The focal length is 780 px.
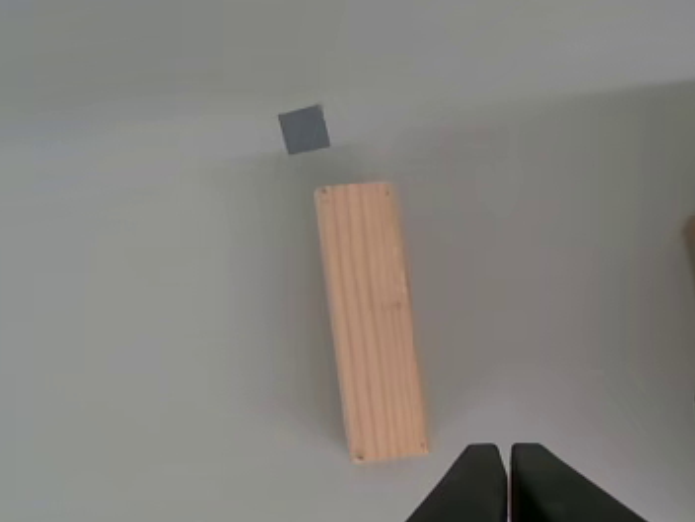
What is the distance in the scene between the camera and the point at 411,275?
41.0 cm

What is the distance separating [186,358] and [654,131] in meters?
0.279

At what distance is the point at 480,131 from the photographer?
0.425m

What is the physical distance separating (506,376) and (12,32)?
315 mm

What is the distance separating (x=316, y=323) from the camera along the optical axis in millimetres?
407

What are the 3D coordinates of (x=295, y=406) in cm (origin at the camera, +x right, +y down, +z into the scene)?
(-2.7, 7.5, 39.9)

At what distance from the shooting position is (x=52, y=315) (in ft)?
1.349

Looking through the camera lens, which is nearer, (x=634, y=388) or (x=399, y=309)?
(x=399, y=309)

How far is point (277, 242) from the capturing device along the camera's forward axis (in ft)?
1.364

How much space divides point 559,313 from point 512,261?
0.037m

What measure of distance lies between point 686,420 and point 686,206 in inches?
4.57

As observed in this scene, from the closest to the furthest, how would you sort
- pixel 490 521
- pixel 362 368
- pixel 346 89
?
pixel 490 521 → pixel 362 368 → pixel 346 89

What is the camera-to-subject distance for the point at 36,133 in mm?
429

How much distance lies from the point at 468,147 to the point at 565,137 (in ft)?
0.175

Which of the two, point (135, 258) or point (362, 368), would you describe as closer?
point (362, 368)

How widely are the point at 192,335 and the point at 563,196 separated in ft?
0.685

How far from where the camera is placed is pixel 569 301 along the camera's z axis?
1.334 ft

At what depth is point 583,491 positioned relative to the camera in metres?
0.084

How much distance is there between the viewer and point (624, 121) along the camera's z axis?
1.391 ft

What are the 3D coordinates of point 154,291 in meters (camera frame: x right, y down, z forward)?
(-0.098, 0.017, 0.412)

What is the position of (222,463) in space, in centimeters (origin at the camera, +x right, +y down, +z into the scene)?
(-6.4, 10.3, 39.5)

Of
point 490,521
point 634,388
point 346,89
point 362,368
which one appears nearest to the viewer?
point 490,521
